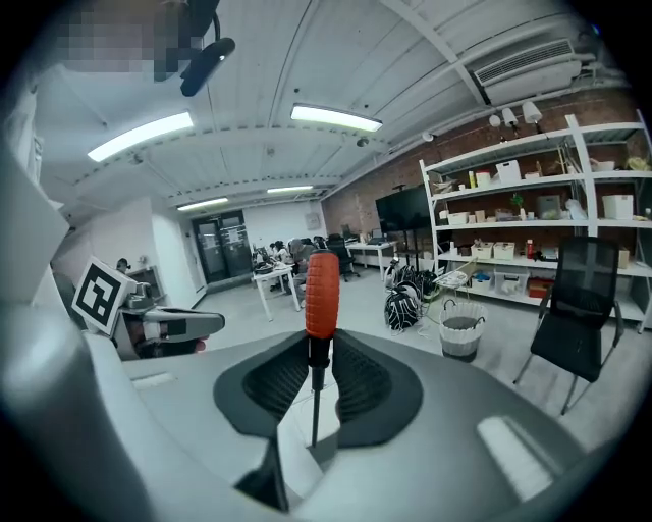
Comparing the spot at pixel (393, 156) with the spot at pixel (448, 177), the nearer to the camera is the spot at pixel (448, 177).
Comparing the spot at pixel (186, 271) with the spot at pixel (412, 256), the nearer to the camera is the spot at pixel (412, 256).
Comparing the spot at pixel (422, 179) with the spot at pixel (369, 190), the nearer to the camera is the spot at pixel (422, 179).
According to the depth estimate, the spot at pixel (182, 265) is two hundred ninety-nine centimetres from the camera.
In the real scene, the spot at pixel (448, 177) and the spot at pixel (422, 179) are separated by sixty-three centimetres, point to point.
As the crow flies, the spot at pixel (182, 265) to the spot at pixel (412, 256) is five hundred five centimetres.
